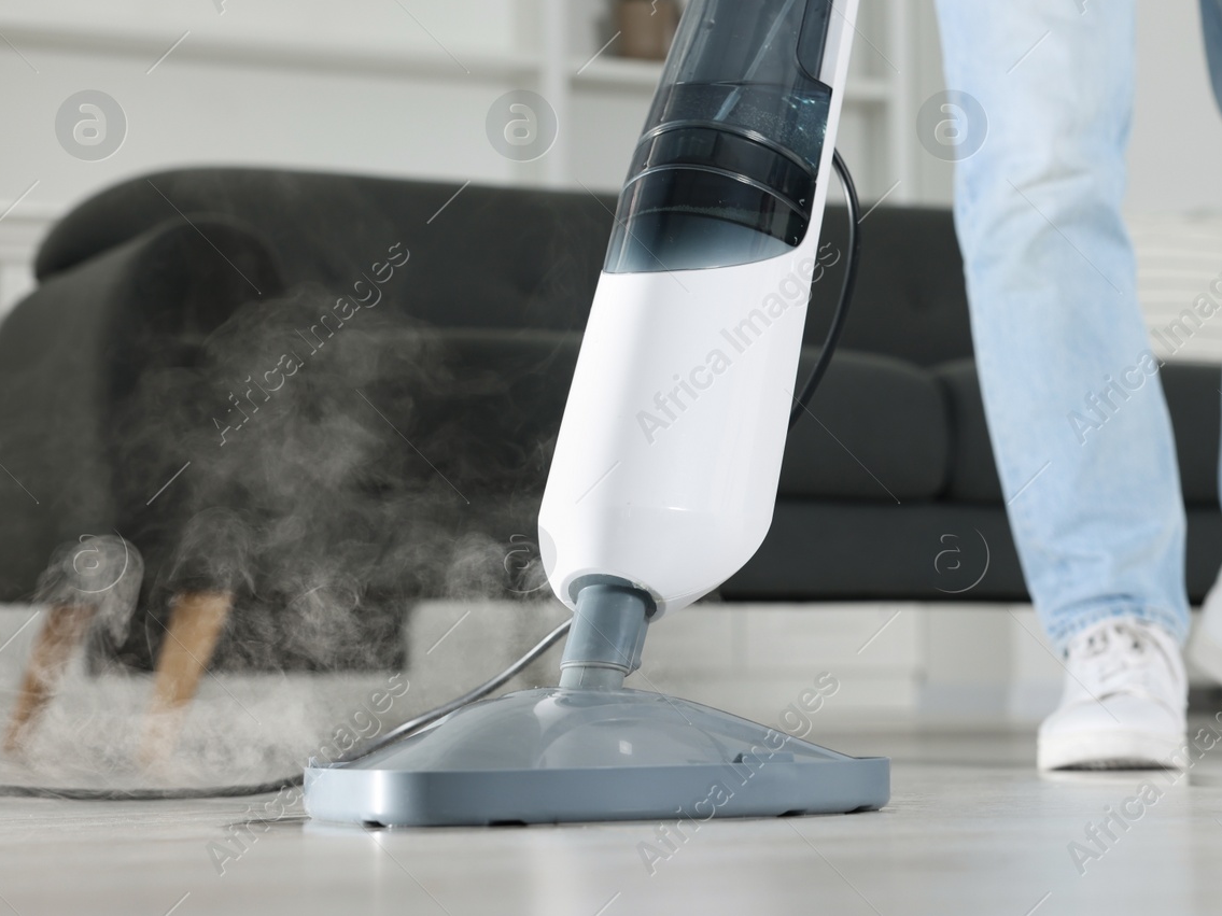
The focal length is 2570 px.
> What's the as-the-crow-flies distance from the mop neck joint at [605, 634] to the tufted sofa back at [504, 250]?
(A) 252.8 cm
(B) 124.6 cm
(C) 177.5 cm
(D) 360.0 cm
C
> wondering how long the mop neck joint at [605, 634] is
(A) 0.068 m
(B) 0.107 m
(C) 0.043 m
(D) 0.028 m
A
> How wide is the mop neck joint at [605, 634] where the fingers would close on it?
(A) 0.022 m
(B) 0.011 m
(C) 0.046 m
C
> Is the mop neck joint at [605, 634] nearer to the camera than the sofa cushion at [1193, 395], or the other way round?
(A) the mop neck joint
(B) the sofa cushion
A
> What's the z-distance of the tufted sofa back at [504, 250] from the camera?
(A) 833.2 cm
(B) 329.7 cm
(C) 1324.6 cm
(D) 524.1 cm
B
